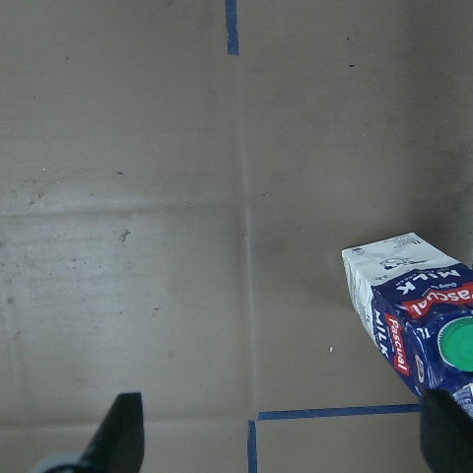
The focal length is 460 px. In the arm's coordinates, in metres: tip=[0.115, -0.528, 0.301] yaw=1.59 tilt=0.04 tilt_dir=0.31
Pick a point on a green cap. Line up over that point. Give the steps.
Green cap: at (470, 345)
Spot straight below the gripper: (254, 250)
Offset right in the image: about 0.124 m
Offset up in the image: about -0.027 m
Image right, in the arm's axes = (cos(yaw), sin(yaw)) = (cos(1.59), sin(1.59)) = (-0.019, 1.000)
Image up, in the arm's axes = (-sin(yaw), cos(yaw)) = (-1.000, -0.019)
Move = offset right * image right + offset up * image up = 0.124 * (-0.019, 1.000) + (-0.027) * (-1.000, -0.019) = (0.025, 0.125) m
New position = tip + move = (0.115, -0.528) + (0.025, 0.125) = (0.140, -0.403) m
Length of the move = sqrt(0.025^2 + 0.125^2) = 0.127 m
Lined up before the move (within 0.02 m)? 0.127 >= 0.02, so no
